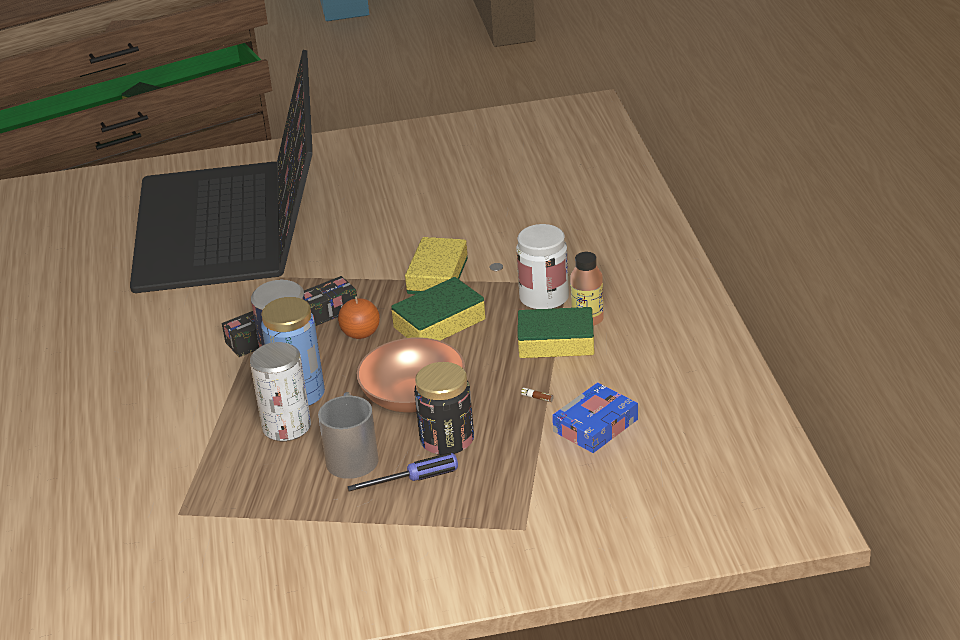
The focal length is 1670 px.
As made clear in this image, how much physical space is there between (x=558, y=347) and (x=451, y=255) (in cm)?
27.2

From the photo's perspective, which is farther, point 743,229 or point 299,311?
point 743,229

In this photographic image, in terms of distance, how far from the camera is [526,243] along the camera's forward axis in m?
2.38

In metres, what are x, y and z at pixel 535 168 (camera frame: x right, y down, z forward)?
(0.092, -0.252, 2.769)

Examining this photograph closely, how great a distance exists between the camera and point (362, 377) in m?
2.27

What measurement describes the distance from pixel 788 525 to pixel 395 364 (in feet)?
1.98

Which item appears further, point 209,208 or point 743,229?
point 743,229

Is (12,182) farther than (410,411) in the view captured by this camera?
Yes

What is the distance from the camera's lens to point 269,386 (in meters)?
2.17

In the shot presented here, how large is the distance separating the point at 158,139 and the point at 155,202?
4.280 ft

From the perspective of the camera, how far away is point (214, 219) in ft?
8.80

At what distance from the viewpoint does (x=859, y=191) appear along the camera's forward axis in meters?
3.78

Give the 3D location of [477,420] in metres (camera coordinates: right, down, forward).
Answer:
(-0.003, 0.135, 2.232)

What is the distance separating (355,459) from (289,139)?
74.0 centimetres

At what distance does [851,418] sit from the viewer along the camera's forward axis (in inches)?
123.01

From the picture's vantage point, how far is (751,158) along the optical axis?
12.903 feet

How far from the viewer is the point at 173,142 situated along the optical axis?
400.8 cm
